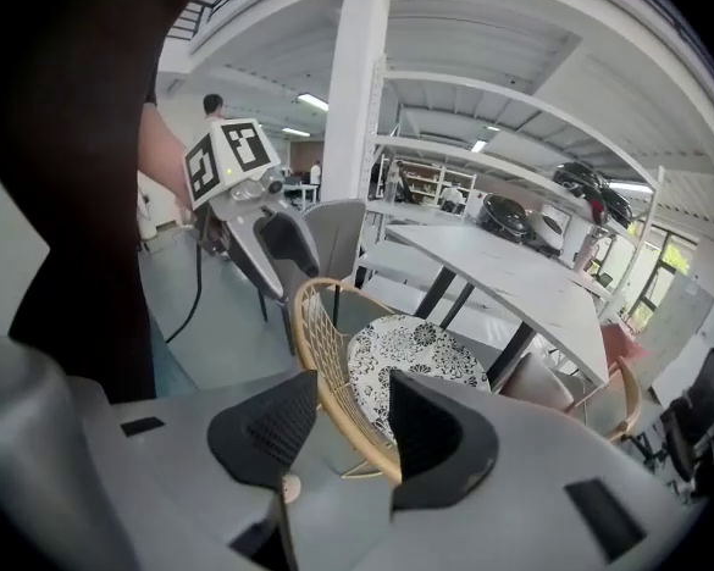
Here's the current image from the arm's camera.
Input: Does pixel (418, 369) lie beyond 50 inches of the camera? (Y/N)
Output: N
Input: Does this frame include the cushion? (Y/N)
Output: Y
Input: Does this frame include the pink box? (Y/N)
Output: N
